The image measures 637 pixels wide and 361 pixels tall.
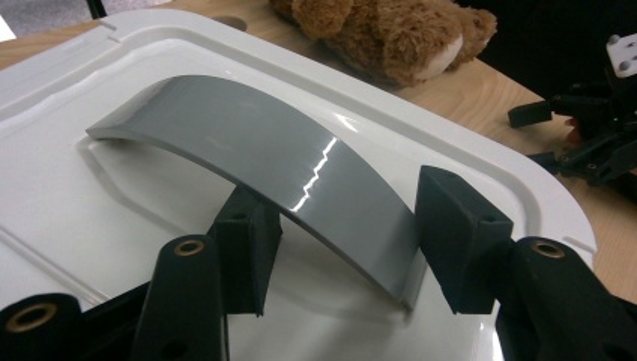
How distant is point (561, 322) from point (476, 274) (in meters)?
0.03

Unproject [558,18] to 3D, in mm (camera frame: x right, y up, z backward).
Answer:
(633, 428, -855)

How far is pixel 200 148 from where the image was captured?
8.0cm

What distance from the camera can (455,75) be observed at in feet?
1.38

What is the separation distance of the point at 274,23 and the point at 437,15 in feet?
0.76

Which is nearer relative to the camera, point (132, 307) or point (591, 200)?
point (132, 307)

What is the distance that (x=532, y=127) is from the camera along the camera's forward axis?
1.254 ft

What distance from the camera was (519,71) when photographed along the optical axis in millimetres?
989

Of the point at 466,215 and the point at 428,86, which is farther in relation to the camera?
the point at 428,86

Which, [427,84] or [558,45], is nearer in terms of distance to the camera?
[427,84]

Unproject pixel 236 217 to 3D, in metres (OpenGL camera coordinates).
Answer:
(-0.018, -0.008, -0.071)

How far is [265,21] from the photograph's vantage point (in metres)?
0.43

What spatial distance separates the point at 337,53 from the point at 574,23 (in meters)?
0.82

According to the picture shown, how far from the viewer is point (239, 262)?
7.0cm

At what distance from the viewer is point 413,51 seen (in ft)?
0.92

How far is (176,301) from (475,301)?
6.6 centimetres

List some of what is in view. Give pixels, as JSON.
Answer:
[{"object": "lid", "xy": [373, 125]}, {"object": "handle", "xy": [248, 136]}]

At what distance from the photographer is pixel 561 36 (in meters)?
0.87
